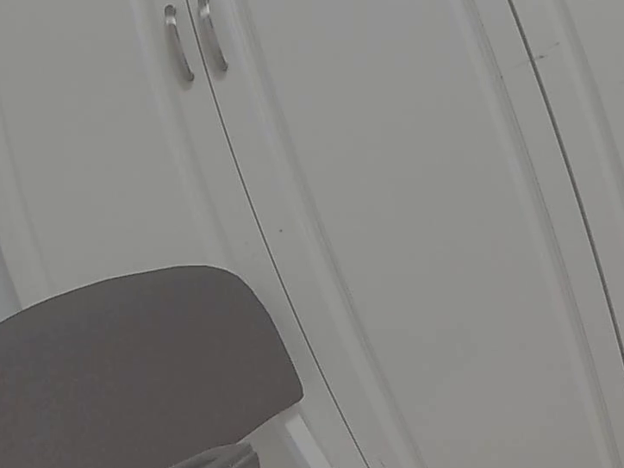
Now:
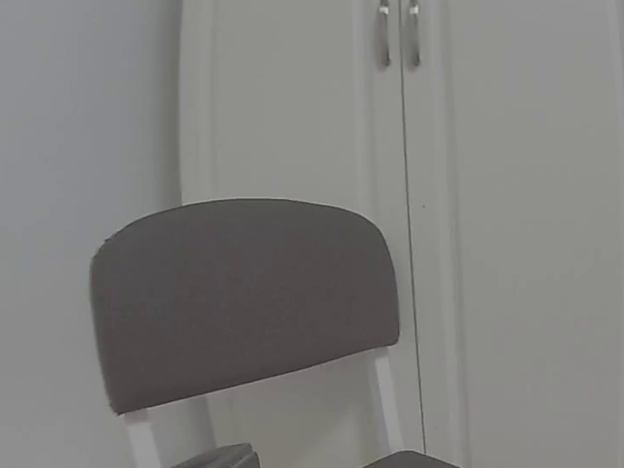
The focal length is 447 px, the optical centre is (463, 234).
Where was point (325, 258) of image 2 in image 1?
[178, 333]
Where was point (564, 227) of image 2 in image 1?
[449, 202]
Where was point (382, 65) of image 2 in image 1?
[185, 81]
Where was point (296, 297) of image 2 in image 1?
[157, 392]
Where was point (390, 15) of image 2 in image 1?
[179, 23]
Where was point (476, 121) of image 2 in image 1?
[310, 112]
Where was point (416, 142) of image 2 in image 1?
[250, 159]
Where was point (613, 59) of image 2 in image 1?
out of view
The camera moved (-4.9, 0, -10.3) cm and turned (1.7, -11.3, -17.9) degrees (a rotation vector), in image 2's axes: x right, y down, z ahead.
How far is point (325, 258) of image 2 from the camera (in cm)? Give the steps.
Match in image 1: (178, 333)
Lens distortion: too large to triangulate
Estimated depth ≈ 54.9 cm
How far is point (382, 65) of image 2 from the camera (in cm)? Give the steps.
Match in image 1: (185, 81)
Lens distortion: too large to triangulate
Estimated depth ≈ 65.3 cm
